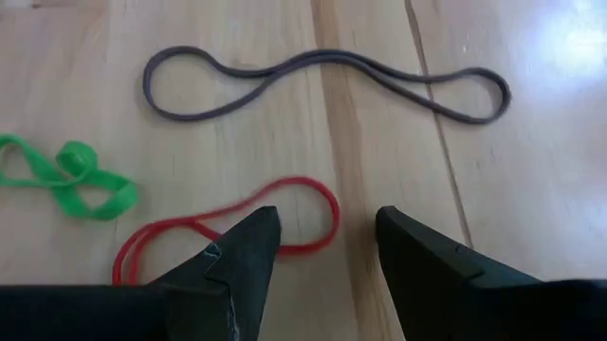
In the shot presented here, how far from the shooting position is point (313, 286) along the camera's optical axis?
10.2 centimetres

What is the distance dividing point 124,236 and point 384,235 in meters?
0.09

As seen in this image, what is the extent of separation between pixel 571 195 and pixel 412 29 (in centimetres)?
9.2

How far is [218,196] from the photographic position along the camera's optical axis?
0.11 m

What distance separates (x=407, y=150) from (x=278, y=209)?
0.178 ft

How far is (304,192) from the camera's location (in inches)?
4.39

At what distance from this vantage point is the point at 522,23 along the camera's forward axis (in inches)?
5.52

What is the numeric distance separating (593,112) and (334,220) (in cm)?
12.0

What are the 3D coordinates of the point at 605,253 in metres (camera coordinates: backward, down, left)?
(-0.111, 0.031, -0.110)

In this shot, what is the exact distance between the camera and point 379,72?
5.03 inches

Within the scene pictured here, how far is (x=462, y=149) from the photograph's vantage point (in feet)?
0.39

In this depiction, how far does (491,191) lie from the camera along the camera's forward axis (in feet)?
0.38

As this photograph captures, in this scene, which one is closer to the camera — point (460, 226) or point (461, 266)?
point (461, 266)

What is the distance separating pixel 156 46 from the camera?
12.7 cm

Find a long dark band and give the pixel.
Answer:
(325,58)

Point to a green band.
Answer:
[66,180]

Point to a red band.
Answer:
(285, 227)

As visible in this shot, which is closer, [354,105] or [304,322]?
[304,322]

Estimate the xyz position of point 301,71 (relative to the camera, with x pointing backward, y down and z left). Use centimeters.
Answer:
(-12.6, -3.9, 0.0)

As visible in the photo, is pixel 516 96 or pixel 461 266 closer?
pixel 461 266
